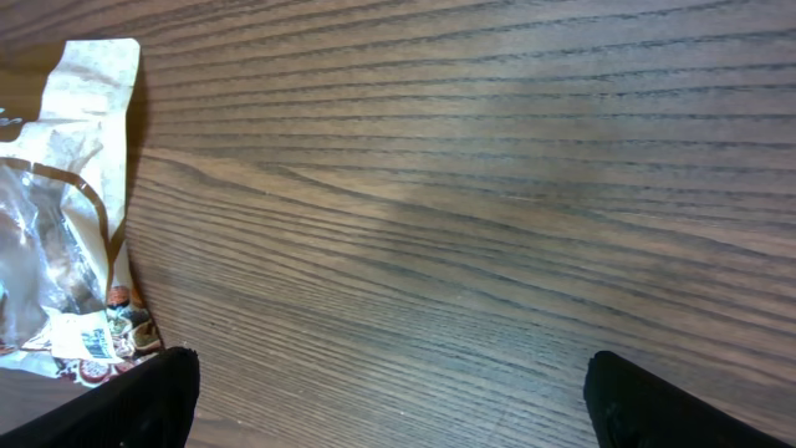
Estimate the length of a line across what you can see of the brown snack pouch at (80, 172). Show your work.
Actual size ~ 20.9 cm
Edges: (80, 41), (80, 382)
Size in the image = 382 - 41 = 341 px
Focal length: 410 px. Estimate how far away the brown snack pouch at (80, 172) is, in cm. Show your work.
Distance from the camera = focal length * actual size / size in the image = 410 * 20.9 / 341 = 25.1 cm
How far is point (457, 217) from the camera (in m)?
0.173
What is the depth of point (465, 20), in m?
0.155
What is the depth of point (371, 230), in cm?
18.8
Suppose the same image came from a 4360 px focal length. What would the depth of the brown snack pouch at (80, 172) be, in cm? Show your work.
Distance from the camera = focal length * actual size / size in the image = 4360 * 20.9 / 341 = 267.2 cm
